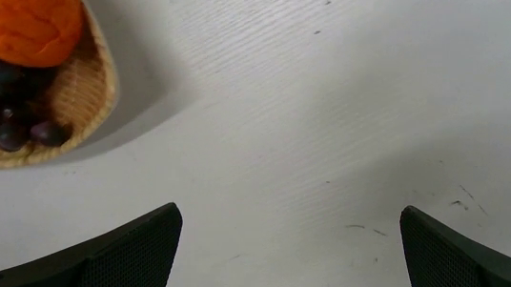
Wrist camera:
the shallow light-brown woven bowl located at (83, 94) horizontal side vs hand: Left
the shallow light-brown woven bowl forward distance from tips along the tool axis: 153 millimeters
